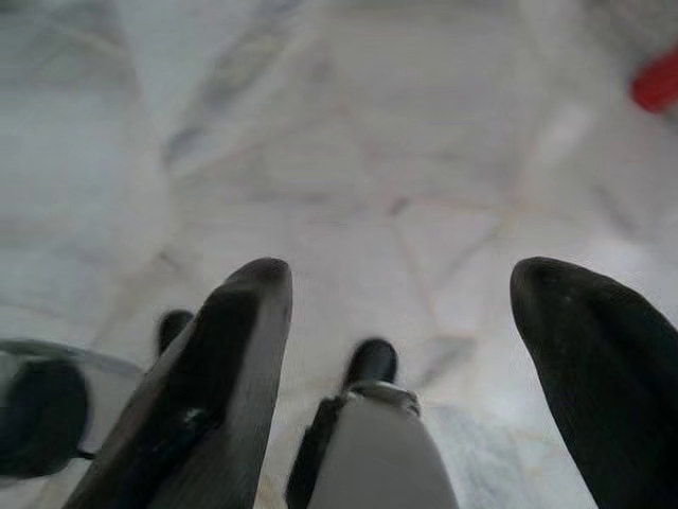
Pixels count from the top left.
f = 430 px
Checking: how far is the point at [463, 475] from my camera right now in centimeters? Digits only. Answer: 55.9
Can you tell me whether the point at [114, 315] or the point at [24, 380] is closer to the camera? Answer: point at [24, 380]
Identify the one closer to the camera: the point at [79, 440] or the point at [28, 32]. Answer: point at [79, 440]
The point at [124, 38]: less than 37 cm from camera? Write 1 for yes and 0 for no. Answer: 0
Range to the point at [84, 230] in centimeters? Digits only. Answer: 73.3
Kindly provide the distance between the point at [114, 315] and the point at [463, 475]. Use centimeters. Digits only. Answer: 55.9
